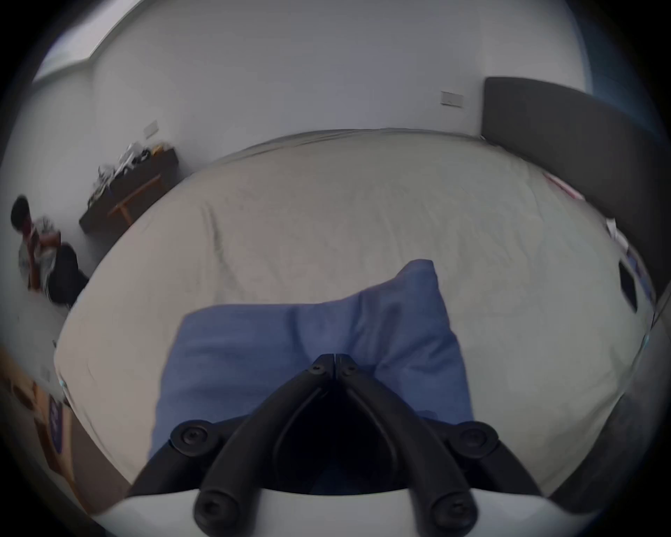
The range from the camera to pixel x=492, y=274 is 17cm.
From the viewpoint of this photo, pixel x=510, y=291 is 15cm away.
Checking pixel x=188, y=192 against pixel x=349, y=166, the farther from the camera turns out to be pixel x=188, y=192.
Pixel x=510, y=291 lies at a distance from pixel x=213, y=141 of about 162cm.
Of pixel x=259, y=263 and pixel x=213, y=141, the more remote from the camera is pixel x=213, y=141.
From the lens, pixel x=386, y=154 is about 50cm away.
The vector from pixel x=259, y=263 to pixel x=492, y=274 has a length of 26cm.
